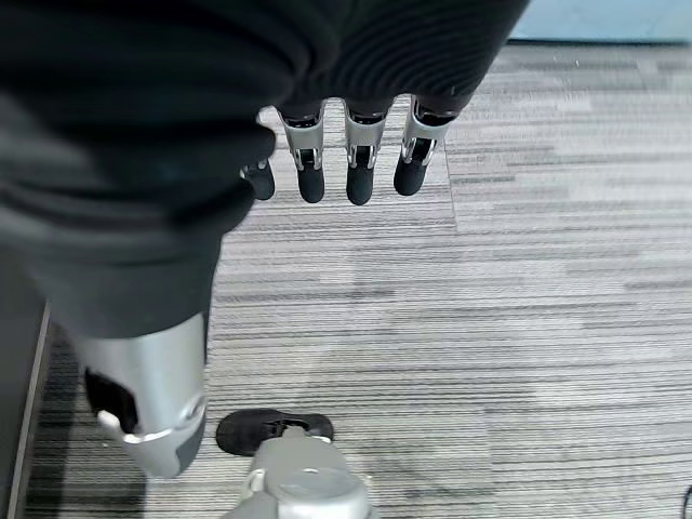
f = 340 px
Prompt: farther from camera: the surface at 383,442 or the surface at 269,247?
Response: surface at 269,247

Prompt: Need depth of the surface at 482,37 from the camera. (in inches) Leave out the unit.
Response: 2.8

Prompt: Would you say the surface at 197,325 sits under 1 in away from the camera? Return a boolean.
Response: False

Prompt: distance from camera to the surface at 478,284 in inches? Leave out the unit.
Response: 23.9

